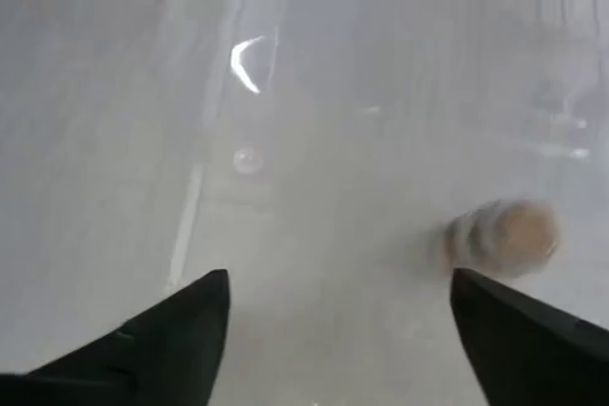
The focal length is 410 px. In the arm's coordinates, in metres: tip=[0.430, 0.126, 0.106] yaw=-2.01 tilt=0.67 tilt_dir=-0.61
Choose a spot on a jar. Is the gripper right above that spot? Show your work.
Jar: pixel (503, 237)
Spot straight below the gripper: (301, 319)
Error right in the picture ~ 0.093 m
Error up in the picture ~ 0.037 m
Picture right, in the arm's axes = (cos(yaw), sin(yaw)) = (cos(-2.01), sin(-2.01)) = (-0.425, -0.905)
Picture up, in the arm's axes = (-sin(yaw), cos(yaw)) = (0.905, -0.425)
Move = error right * picture right + error up * picture up = 0.093 * (-0.425, -0.905) + 0.037 * (0.905, -0.425) = (-0.006, -0.100) m
Goal = tip + move = (0.430, 0.126) + (-0.006, -0.100) = (0.424, 0.026) m
Distance to move = sqrt((-0.006)**2 + (-0.100)**2) = 0.100 m
Lined up (within 0.02 m)? 0.100 >= 0.02, so no
